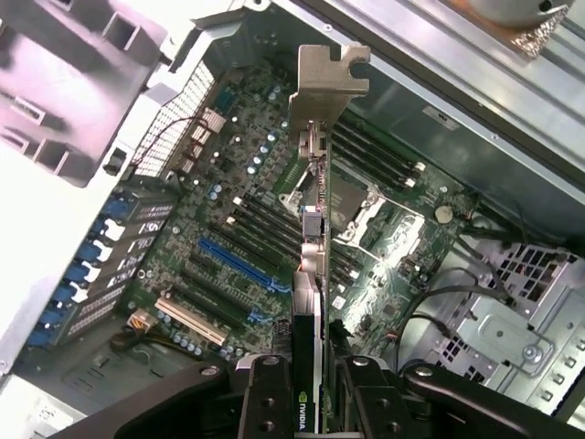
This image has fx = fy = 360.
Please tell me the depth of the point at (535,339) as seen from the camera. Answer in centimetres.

32.5

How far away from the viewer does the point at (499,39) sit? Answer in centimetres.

41.0

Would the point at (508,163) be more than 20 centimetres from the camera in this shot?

yes

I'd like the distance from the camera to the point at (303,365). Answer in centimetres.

13.0

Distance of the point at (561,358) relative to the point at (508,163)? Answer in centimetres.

20.1

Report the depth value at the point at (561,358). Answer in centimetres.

32.9

